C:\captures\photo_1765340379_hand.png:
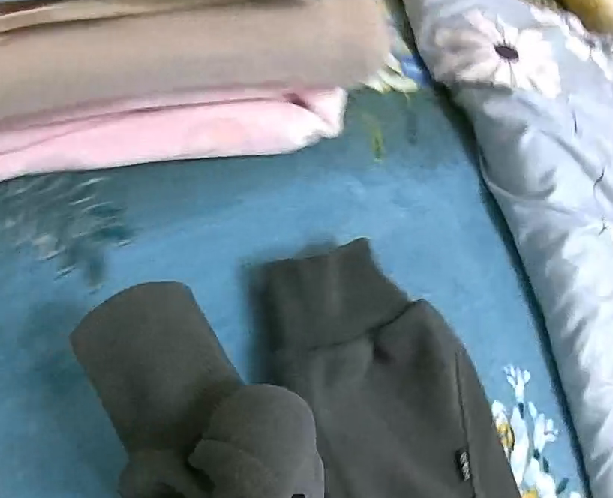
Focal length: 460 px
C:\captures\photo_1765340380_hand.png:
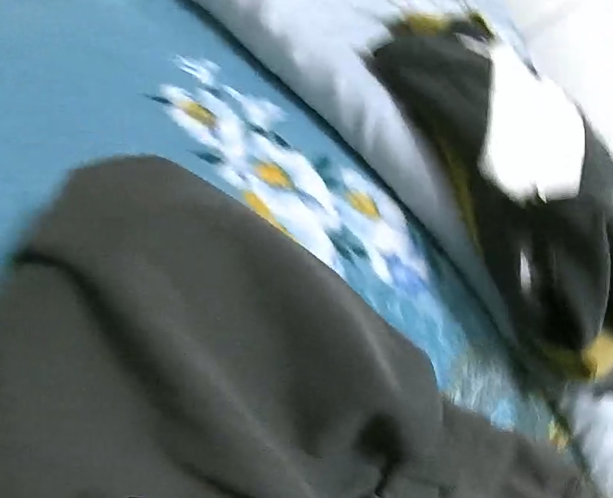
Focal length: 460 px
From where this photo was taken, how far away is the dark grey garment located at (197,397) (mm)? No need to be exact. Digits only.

142

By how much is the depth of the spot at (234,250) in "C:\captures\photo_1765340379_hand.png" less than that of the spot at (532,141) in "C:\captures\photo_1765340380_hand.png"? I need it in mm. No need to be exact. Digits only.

54

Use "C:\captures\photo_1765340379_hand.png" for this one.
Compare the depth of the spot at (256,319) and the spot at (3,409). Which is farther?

spot at (256,319)

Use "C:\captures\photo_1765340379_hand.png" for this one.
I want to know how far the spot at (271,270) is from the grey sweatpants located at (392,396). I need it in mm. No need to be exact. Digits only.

98

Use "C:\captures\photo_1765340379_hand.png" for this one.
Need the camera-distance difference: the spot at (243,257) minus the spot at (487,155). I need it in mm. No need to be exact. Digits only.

-127

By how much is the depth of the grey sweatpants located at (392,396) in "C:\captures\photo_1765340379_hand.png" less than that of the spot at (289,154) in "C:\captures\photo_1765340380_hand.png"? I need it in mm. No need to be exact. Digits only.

63

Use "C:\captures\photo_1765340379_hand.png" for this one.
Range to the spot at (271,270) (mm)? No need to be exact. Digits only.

261

